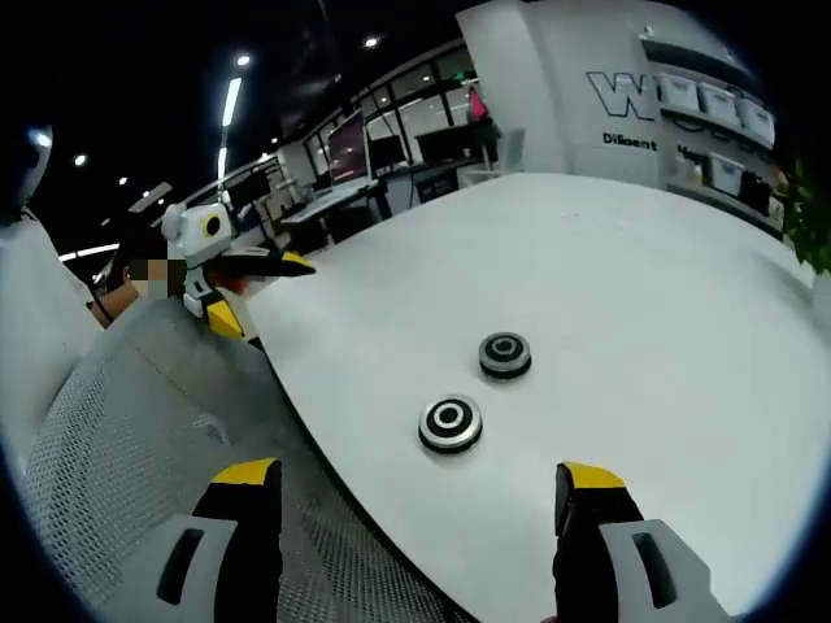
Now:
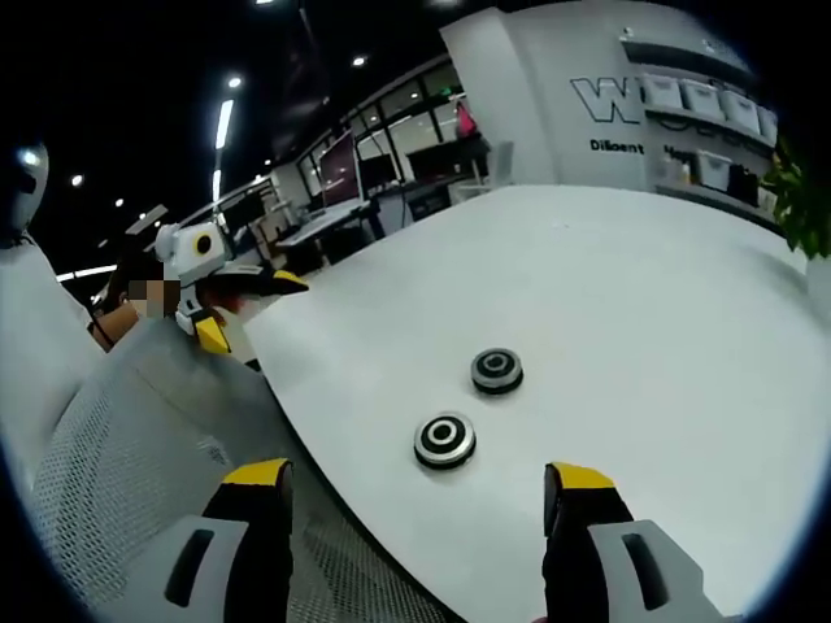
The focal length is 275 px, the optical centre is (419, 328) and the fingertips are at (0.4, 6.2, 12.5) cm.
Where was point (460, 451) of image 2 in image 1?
[466, 435]
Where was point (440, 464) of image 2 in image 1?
[445, 448]
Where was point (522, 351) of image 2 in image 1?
[530, 335]
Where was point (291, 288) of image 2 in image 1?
[298, 271]
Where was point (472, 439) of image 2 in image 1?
[479, 424]
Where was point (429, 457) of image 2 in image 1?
[434, 440]
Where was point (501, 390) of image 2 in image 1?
[509, 374]
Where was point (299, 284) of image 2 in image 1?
[306, 267]
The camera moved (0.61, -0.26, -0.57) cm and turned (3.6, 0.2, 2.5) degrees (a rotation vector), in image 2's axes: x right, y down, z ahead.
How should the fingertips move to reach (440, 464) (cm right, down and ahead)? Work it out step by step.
Match in image 1: (445, 448)
Lens distortion: small
With the camera's turn undone = (445, 448) rotated by (-3.6, -0.2, -2.5) degrees = (451, 468)
Disparity in x = 451 − 440 = 11 px
Pixels from centre = 451 − 419 = 32 px
Depth = (focal length × move right − pixels from centre × move ahead) / disparity = (275 × 0.61 − 32 × (-0.57)) / 11 = (167.75 − (-18.24)) / 11 = 185.99 / 11 = 16.9 cm
Right of the camera ≈ 1.4 cm
Down from the camera ≈ 9.1 cm
Offset = (right, down, depth) − fingertips = (1.4, 9.1, 16.9) − (0.4, 6.2, 12.5) = (1.0, 2.9, 4.4) cm
Between the fingers? no
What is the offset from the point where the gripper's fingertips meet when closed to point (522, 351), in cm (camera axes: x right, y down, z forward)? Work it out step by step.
Match in image 1: (530, 335)
Lens distortion: small
With the camera's turn undone = (530, 335) rotated by (-3.6, -0.2, -2.5) degrees = (530, 347)
Disparity in x = 530 − 522 = 8 px, too small to triangulate
Depth by eye ≈ 24.7 cm
Right of the camera ≈ 9.8 cm
Down from the camera ≈ 2.2 cm
Offset = (right, down, depth) − fingertips = (9.8, 2.2, 24.7) − (0.4, 6.2, 12.5) = (9.4, -4.0, 12.2) cm
Between the fingers? no
